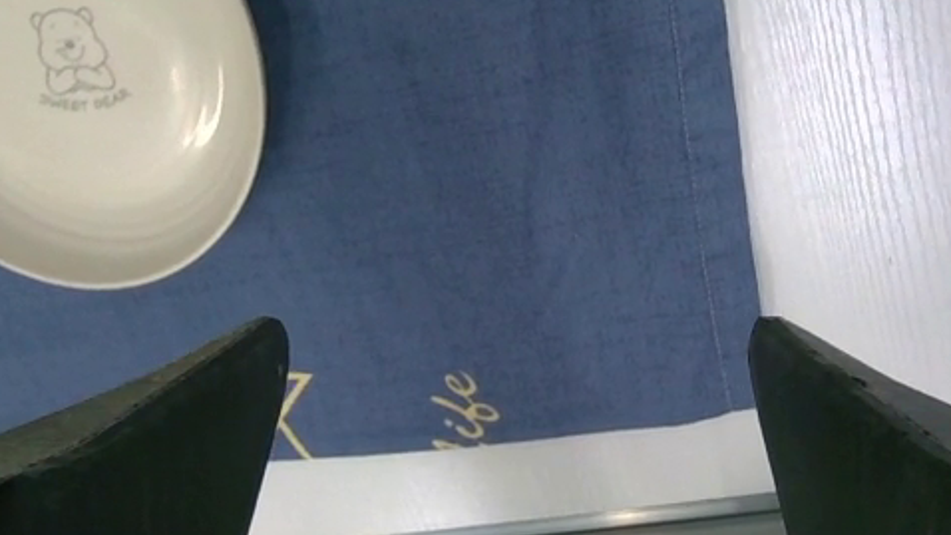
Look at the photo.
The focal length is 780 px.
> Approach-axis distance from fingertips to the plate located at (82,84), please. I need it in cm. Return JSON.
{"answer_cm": 18.3}
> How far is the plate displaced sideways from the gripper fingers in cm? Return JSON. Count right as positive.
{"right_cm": -19.4}
